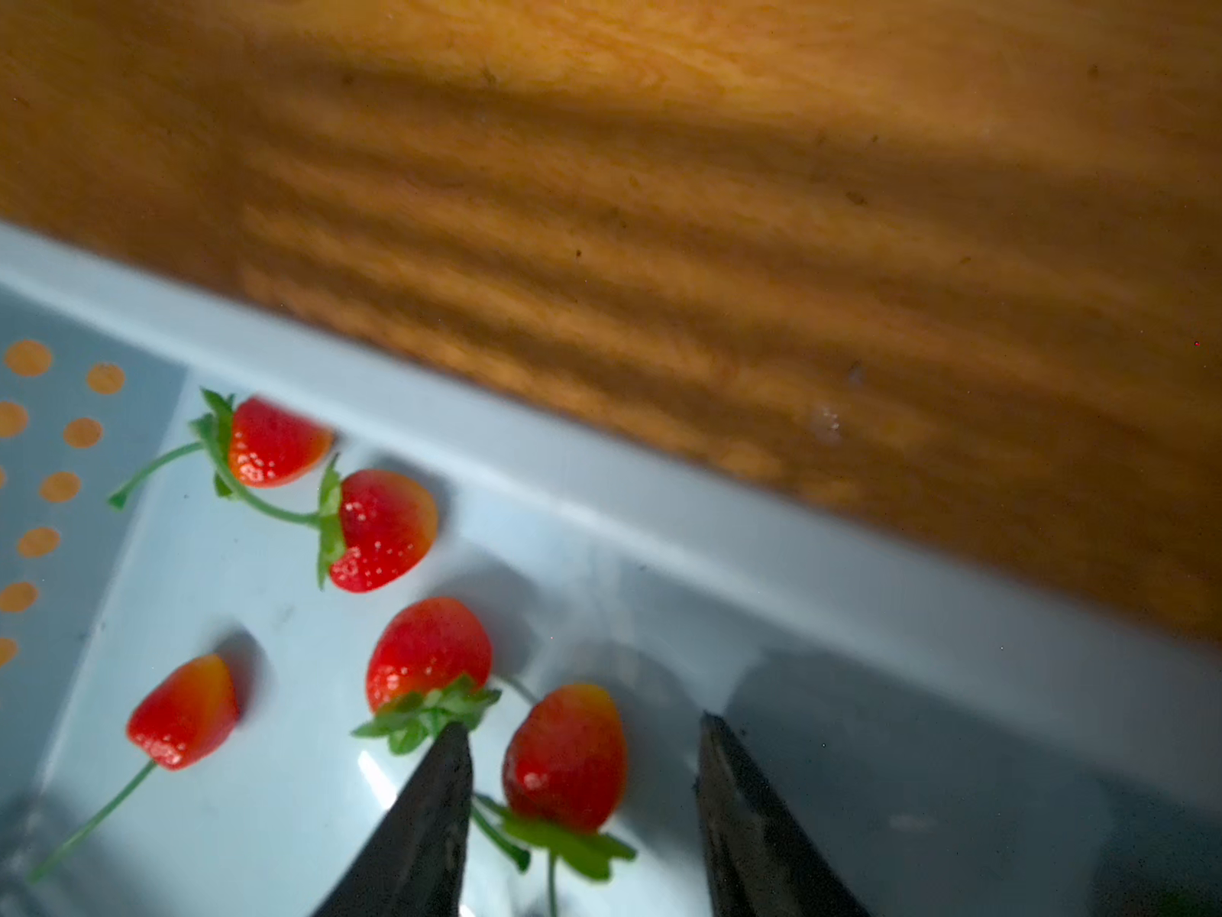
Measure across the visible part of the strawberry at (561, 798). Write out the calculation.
Real size ≈ 2.4 cm
Endpoints: (507, 834), (626, 756)
Size in the image = √((626 - 507)² + (834 - 756)²) = 142 px
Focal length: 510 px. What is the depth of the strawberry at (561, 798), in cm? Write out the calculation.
Depth = focal length × real size / size in the image = 510 × 2.4 / 142 = 8.6 cm
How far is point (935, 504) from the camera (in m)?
0.095
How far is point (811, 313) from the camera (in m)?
0.106
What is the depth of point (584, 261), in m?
0.123
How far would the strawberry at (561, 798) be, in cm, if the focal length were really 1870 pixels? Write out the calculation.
Depth = focal length × real size / size in the image = 1870 × 2.4 / 142 = 31.6 cm
